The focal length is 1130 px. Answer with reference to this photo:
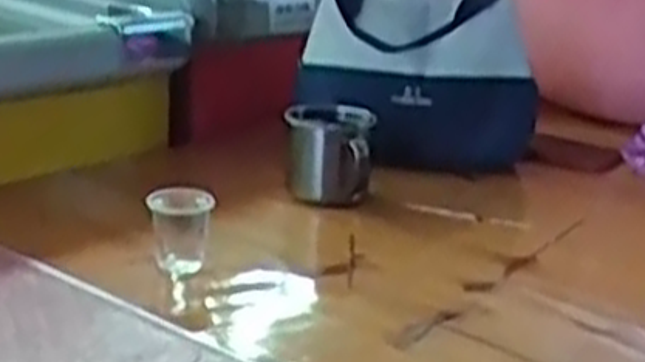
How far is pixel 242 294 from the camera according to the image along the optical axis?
34.55 inches

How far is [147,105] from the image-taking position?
1.167 meters

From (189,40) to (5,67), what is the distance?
0.733ft

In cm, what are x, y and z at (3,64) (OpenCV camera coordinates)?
(-27.8, -10.1, 100.3)

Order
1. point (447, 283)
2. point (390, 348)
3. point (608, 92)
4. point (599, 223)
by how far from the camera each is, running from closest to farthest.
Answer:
point (390, 348)
point (447, 283)
point (599, 223)
point (608, 92)

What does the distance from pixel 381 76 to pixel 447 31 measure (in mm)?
86

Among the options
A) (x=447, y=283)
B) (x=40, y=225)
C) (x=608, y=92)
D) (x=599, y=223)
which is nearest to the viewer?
(x=447, y=283)

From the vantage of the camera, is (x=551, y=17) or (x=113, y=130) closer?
(x=113, y=130)

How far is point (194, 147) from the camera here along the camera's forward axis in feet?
4.068

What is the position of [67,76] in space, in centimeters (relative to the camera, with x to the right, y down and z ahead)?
(-23.4, -9.6, 105.5)

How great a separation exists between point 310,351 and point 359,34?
476mm

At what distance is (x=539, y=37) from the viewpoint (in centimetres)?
151.3

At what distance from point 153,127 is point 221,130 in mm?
89

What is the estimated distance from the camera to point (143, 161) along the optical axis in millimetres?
1197

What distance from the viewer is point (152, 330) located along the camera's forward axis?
78.0 cm

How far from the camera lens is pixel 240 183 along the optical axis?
3.625 feet

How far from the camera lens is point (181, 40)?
117.3cm

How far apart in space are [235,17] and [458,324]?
1.743ft

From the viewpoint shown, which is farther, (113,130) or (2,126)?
(113,130)

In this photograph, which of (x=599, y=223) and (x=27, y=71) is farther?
(x=599, y=223)

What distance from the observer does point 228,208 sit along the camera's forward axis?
1.048 m

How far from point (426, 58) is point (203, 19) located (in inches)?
9.56

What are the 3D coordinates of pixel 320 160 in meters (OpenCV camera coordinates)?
(-0.001, -0.019, 1.040)
